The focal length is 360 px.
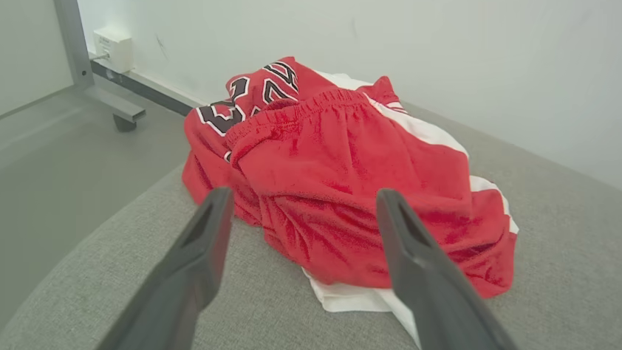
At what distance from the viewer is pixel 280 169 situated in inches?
9.20

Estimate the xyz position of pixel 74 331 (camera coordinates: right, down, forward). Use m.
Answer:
(-0.148, 0.098, 0.206)

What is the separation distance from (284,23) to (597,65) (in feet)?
1.647

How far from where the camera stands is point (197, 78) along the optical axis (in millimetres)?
823

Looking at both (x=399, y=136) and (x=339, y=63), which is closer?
(x=399, y=136)

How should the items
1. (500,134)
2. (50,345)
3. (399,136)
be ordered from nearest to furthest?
1. (50,345)
2. (399,136)
3. (500,134)

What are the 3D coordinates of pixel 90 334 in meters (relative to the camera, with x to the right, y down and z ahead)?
(-0.136, 0.099, 0.205)

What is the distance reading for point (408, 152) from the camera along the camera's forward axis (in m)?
0.273

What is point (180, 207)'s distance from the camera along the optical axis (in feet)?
0.926

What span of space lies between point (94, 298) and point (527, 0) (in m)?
0.635

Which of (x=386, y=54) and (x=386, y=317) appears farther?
(x=386, y=54)

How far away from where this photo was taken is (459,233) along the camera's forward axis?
9.46 inches

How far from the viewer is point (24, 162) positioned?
73.7 cm

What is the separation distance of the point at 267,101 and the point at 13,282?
554mm

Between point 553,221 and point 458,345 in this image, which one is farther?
point 553,221

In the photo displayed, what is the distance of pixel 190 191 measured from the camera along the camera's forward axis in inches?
11.30

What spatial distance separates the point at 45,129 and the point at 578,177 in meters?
1.053

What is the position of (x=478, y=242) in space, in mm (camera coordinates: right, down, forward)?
(111, 45, 239)

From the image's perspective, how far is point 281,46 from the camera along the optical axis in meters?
0.701

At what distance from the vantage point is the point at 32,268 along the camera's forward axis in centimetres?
55.9

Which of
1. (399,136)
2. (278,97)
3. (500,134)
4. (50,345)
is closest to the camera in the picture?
(50,345)

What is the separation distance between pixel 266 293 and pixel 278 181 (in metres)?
0.076

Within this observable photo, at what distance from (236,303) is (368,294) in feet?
0.284
